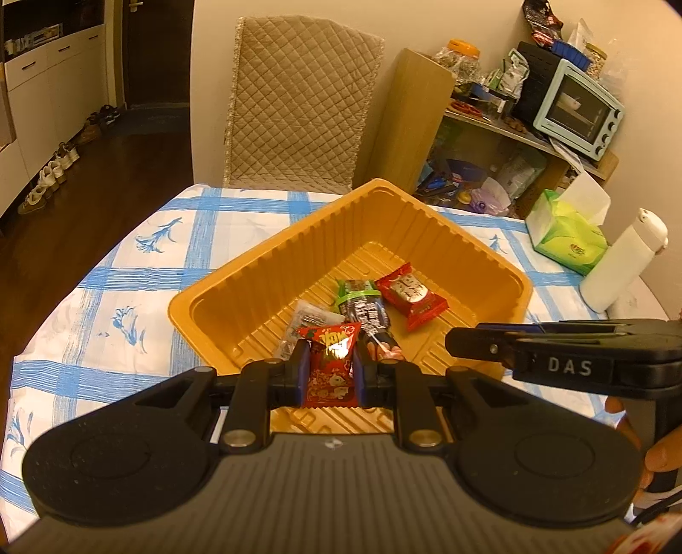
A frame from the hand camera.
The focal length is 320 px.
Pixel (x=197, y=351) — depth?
approximately 0.180 metres
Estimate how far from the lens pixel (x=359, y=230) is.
approximately 0.348 metres
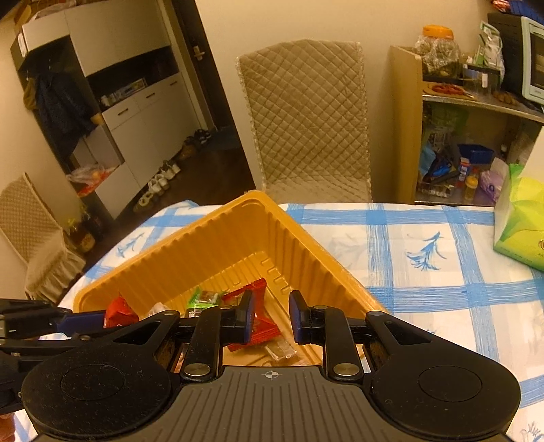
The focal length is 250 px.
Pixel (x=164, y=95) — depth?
approximately 2.131 metres
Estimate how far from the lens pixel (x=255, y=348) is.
approximately 0.222 metres
